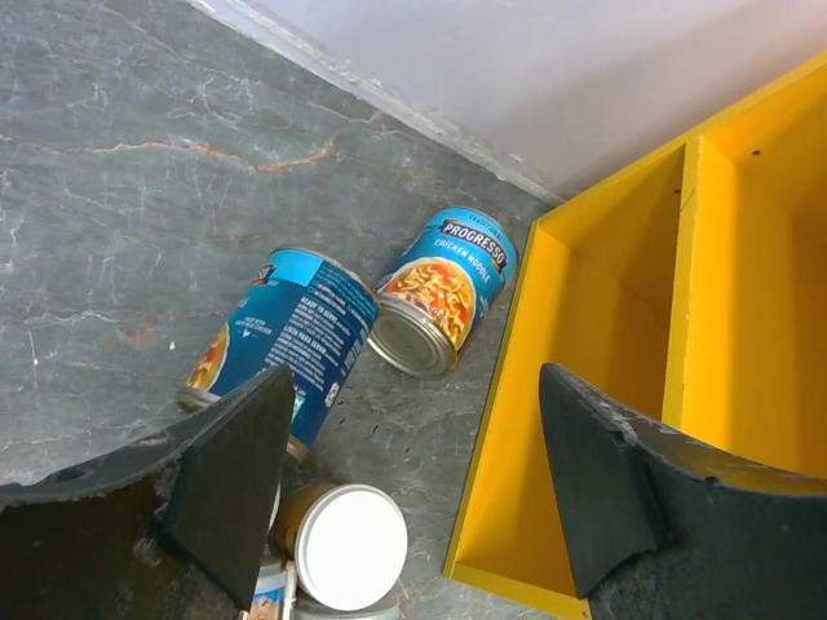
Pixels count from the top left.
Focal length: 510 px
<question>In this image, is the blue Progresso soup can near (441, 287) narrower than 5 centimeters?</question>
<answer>No.</answer>
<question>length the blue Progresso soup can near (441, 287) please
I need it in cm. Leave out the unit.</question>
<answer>13.7</answer>
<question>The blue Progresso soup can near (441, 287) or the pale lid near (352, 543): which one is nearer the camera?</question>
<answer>pale lid</answer>
